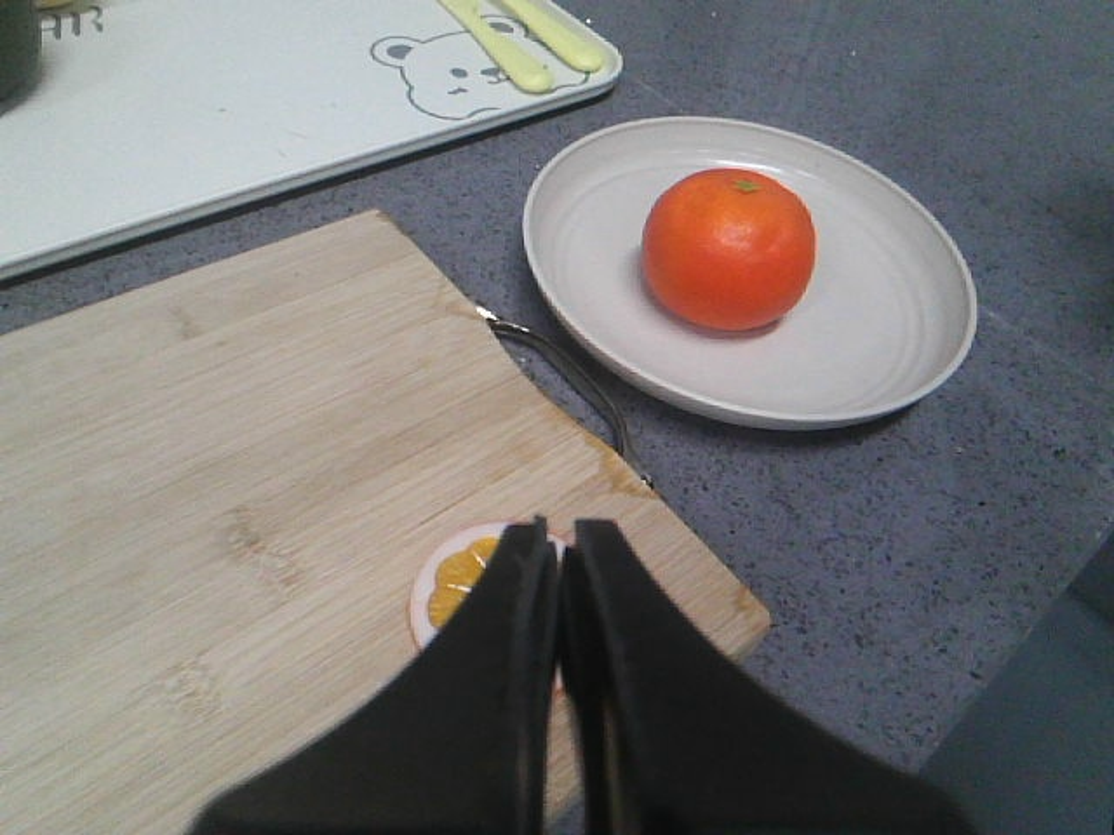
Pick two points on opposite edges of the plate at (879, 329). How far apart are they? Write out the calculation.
Actual size ~ 19.5 cm
Opposite edges: (523, 218), (973, 330)
Size in the image = sqrt((973 - 523)**2 + (330 - 218)**2) = 464 px
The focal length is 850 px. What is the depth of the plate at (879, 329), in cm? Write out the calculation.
Depth = focal length * actual size / size in the image = 850 * 19.5 / 464 = 35.7 cm
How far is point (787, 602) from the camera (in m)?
0.290
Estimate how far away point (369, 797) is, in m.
0.060
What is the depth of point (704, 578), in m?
0.274
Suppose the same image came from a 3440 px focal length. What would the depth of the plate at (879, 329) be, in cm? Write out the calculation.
Depth = focal length * actual size / size in the image = 3440 * 19.5 / 464 = 144.6 cm
